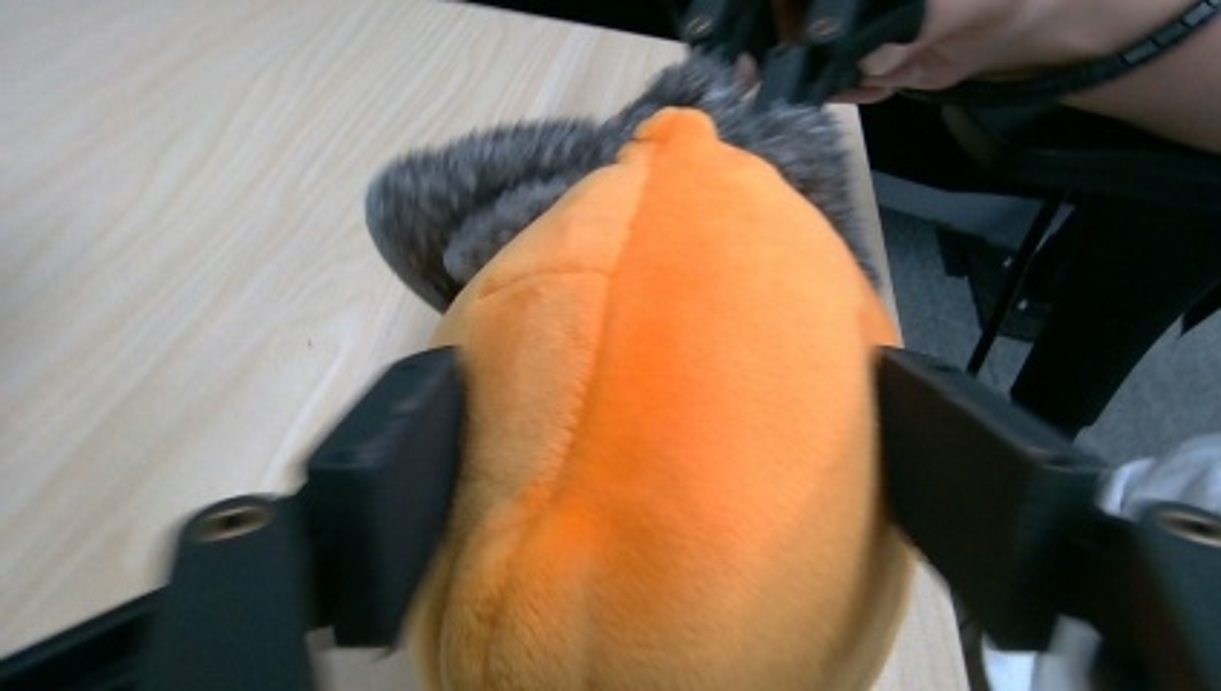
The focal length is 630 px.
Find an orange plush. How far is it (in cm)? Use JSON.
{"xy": [672, 554], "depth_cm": 8.8}
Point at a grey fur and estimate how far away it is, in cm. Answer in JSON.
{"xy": [465, 194], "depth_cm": 14.7}
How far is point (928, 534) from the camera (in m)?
0.08
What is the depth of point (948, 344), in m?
1.20
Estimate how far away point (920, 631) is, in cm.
18.9
